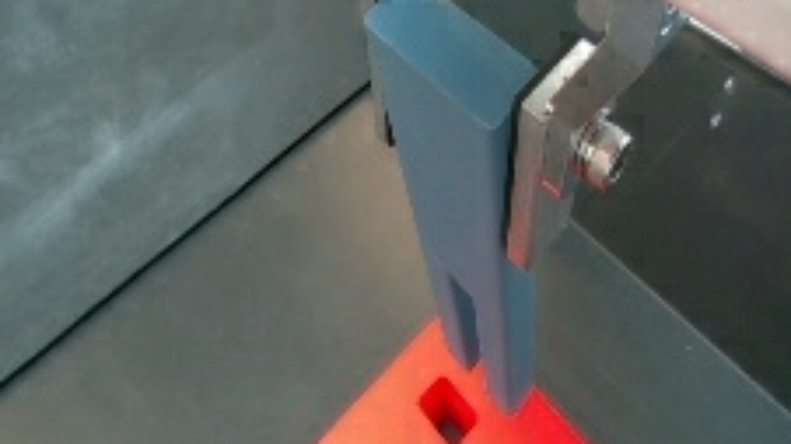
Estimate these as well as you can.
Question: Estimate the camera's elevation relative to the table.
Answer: The camera is at 14.3 inches.

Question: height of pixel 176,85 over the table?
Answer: Its height is 2.4 inches.

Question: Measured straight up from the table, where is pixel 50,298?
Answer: It's 0.6 inches up.

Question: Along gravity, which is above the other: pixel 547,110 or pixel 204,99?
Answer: Pixel 547,110 is higher.

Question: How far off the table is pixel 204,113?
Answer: It's 1.7 inches up.

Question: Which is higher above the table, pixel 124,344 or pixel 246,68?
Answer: Pixel 246,68 is higher.

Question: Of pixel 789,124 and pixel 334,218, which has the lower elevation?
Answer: Pixel 334,218 is lower.

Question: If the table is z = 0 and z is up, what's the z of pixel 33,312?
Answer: Its height is 0.7 inches.

